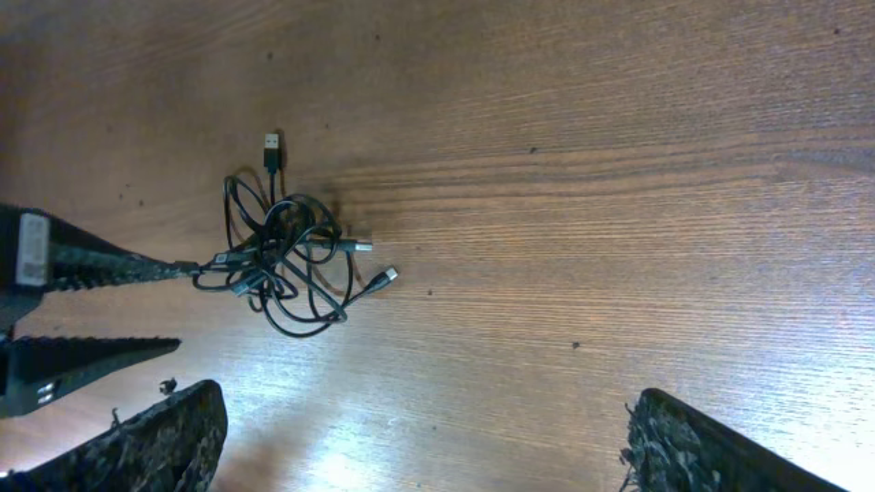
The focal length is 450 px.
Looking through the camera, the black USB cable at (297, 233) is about 14.1 inches away.
